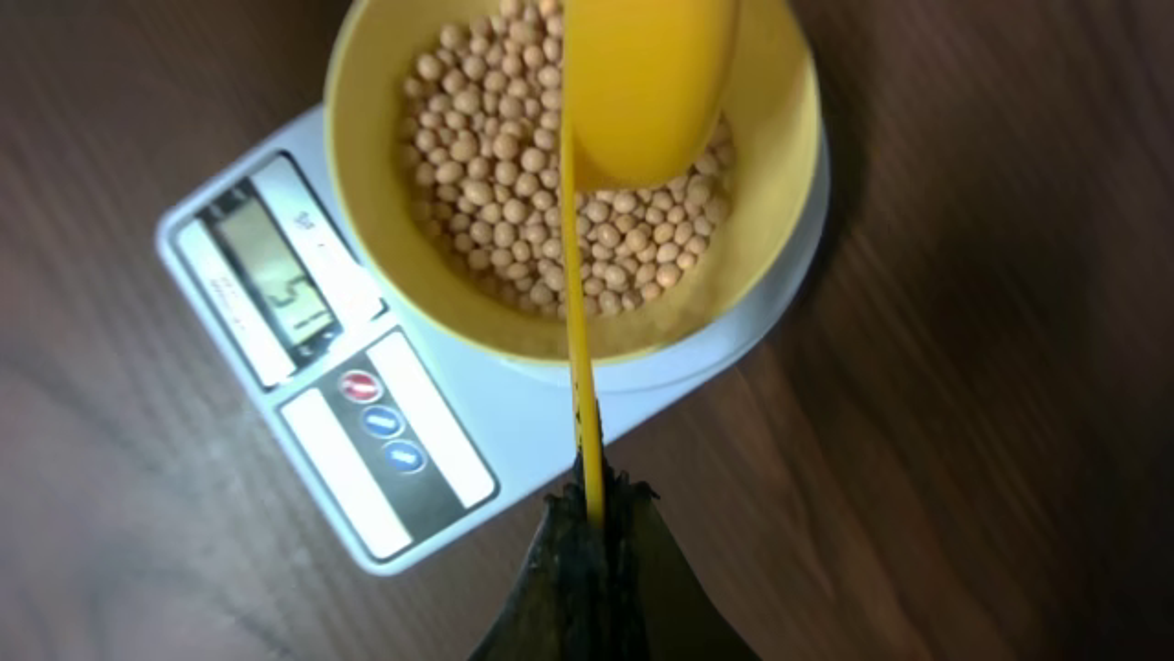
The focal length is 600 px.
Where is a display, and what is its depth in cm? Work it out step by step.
Location: (290, 302)
Edge pixels: (233, 212), (314, 335)
Apparent span = √((314 - 233)² + (335 - 212)²) = 147 px
Physical span ≈ 5.2 cm
Distance from the camera = focal length × physical span / apparent span = 600 × 5.2 / 147 = 21.2 cm
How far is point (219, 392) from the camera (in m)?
0.225
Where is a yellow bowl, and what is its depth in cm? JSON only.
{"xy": [527, 340], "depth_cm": 15.4}
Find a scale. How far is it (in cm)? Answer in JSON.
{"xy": [422, 425], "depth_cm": 20.5}
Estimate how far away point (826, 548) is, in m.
0.227
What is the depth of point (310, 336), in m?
0.207
